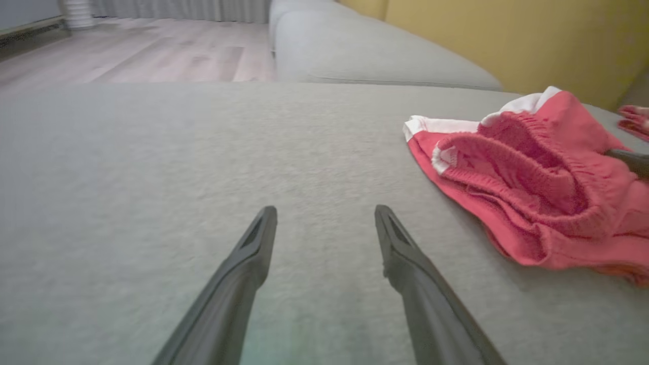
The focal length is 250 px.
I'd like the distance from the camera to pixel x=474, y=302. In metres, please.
Pixel x=474, y=302 sits about 0.125m away.
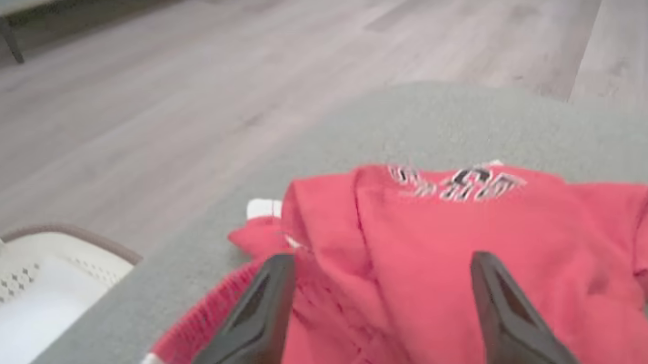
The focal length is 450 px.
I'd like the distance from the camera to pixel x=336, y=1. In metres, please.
Pixel x=336, y=1 sits about 1.851m away.
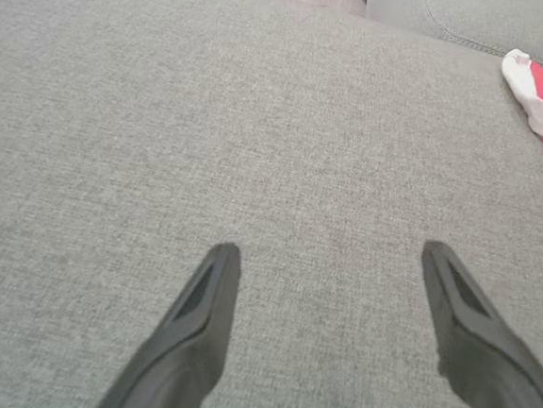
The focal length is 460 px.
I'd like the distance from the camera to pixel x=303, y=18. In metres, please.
Pixel x=303, y=18 sits about 0.343m away.
